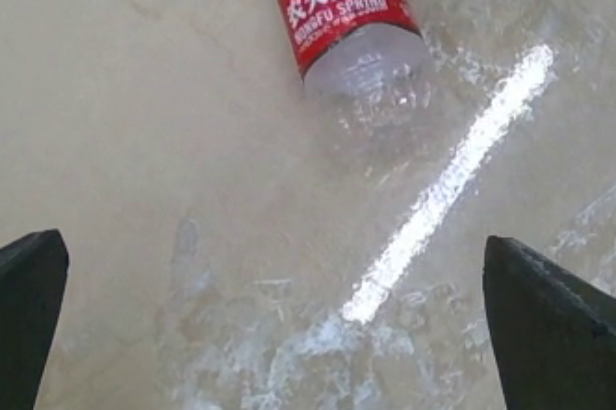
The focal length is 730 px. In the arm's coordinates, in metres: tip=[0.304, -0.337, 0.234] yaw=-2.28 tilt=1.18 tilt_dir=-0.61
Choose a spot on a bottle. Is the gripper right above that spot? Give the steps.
Bottle: pixel (359, 45)
Where the gripper would land: (391, 325)
Error right in the picture: about -0.003 m
Error up in the picture: about 0.119 m
Picture right, in the arm's axes = (cos(yaw), sin(yaw)) = (cos(-2.28), sin(-2.28)) = (-0.651, -0.759)
Picture up, in the arm's axes = (-sin(yaw), cos(yaw)) = (0.759, -0.651)
Move = error right * picture right + error up * picture up = -0.003 * (-0.651, -0.759) + 0.119 * (0.759, -0.651) = (0.092, -0.075) m
New position = tip + move = (0.304, -0.337) + (0.092, -0.075) = (0.396, -0.412) m
Length of the move = sqrt(0.092^2 + (-0.075)^2) = 0.119 m
Lined up (within 0.02 m)? 0.119 >= 0.02, so no
